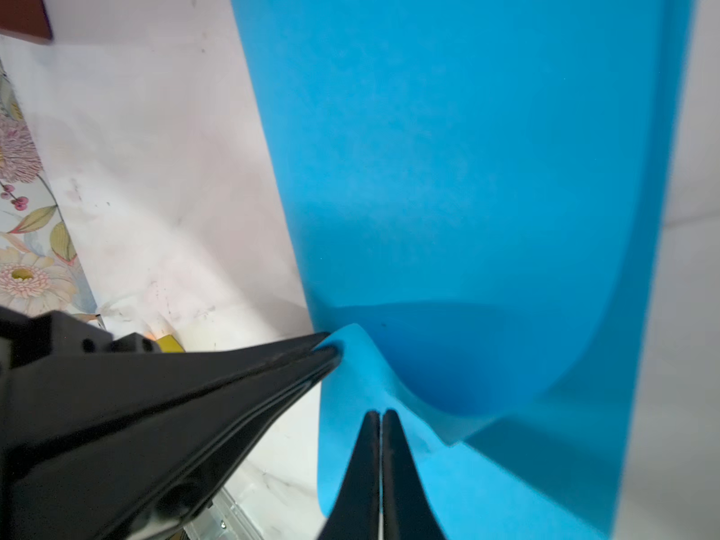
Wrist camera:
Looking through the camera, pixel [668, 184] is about 4.4cm away.
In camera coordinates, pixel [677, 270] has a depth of 4.7cm.
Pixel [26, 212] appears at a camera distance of 49.9cm.
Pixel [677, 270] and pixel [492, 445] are 6.2cm apart.
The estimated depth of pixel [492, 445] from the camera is 8.5cm.
